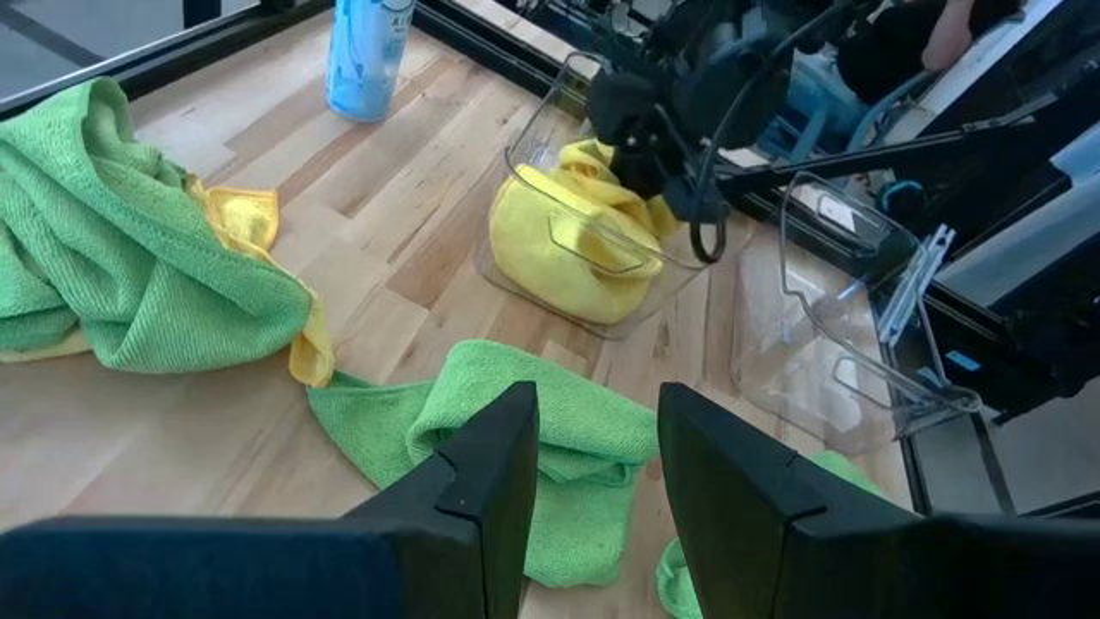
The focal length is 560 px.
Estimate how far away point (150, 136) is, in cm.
40.2
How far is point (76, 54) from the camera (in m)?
1.62
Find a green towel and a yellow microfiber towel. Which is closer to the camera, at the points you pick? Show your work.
Green towel: at (384, 422), depth ≈ 33.6 cm
Yellow microfiber towel: at (574, 229), depth ≈ 40.3 cm
Depths: 33.6 < 40.3
Closer: green towel
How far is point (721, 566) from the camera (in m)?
0.08
